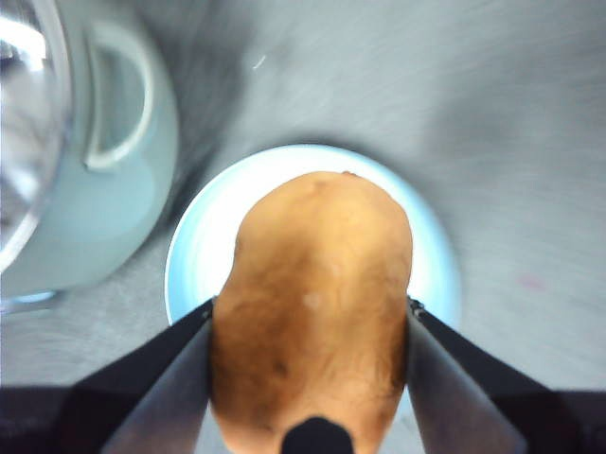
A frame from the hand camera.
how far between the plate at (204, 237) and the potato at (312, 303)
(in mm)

Around 225 mm.

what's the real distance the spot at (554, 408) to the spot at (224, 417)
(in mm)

Around 72 mm.

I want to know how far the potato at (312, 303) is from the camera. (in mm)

Around 97 mm.

